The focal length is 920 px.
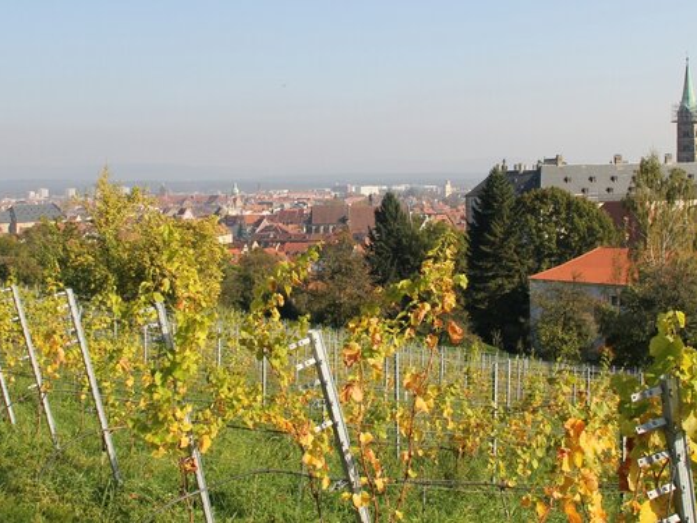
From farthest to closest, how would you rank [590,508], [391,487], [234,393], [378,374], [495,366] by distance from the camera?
1. [495,366]
2. [391,487]
3. [234,393]
4. [378,374]
5. [590,508]

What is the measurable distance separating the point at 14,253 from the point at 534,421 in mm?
43724

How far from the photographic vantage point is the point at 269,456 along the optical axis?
8229 mm

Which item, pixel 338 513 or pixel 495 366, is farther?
pixel 495 366

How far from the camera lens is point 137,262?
23551 mm

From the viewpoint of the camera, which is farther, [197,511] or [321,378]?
[197,511]

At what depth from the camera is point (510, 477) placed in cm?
851

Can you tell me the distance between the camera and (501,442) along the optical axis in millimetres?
8719

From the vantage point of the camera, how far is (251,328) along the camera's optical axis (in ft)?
15.5

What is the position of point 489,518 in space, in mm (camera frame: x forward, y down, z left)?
(6580, 1844, -1017)

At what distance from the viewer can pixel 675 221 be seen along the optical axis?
104 feet

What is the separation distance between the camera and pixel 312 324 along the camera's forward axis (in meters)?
30.7

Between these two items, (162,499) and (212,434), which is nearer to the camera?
(212,434)

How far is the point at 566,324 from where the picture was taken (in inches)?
1110

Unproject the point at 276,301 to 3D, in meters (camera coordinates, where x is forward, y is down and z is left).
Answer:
(4.74, 0.21, 0.37)

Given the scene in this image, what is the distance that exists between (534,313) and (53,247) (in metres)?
17.4

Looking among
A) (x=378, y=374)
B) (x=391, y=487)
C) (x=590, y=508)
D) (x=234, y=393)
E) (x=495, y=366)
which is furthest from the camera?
(x=495, y=366)

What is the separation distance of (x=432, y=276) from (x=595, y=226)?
36674 mm

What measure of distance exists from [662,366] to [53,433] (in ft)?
18.4

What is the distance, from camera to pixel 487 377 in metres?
16.3

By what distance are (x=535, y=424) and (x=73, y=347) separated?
16.3ft

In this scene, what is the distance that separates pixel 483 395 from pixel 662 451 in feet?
31.9

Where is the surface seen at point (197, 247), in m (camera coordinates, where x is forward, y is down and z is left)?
(25.18, -0.38, 4.13)
